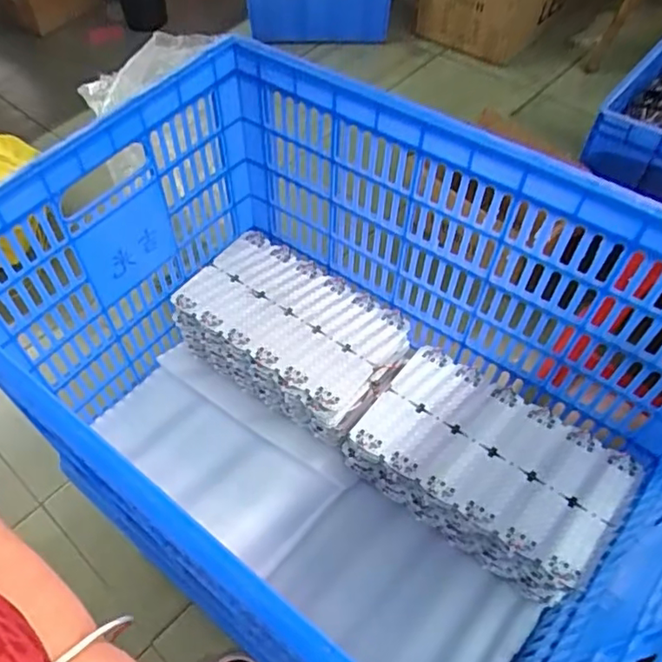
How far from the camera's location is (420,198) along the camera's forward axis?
70.1 centimetres

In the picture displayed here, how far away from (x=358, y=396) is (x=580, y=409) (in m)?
0.274

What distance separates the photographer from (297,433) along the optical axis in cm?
83.2

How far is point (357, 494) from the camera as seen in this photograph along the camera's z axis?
775 mm

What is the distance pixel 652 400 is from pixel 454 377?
225 mm

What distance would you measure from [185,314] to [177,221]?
13.3 cm

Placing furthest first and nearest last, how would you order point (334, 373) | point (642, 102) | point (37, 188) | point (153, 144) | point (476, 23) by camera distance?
point (476, 23) → point (642, 102) → point (334, 373) → point (153, 144) → point (37, 188)

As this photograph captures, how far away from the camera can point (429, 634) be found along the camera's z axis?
2.245ft

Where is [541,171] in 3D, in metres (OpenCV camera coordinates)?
(0.192, -0.145, 0.581)

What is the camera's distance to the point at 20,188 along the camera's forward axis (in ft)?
1.906

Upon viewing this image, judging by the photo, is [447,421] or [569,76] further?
[569,76]

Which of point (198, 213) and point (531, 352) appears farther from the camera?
point (198, 213)

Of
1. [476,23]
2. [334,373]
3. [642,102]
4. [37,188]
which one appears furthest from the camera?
[476,23]

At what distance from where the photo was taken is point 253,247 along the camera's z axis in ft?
3.026

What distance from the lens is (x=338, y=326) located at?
0.834 m

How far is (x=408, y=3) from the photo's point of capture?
2628 millimetres

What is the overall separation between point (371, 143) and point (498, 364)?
1.070 ft

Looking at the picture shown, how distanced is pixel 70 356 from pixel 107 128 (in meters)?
0.300

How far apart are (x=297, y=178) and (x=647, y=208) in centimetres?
43.6

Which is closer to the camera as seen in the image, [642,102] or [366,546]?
[366,546]

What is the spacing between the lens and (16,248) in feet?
1.994

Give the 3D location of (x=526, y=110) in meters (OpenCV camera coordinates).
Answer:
(0.648, -0.736, 2.138)

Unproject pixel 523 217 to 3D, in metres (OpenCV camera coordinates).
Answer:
(0.192, -0.112, 0.628)
